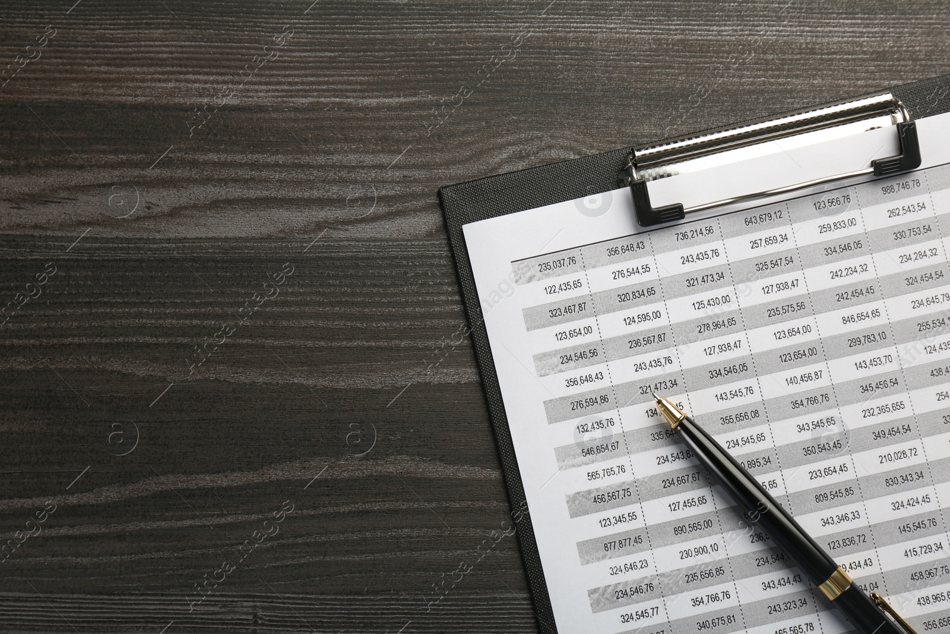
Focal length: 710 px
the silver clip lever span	120mm
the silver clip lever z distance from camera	287mm
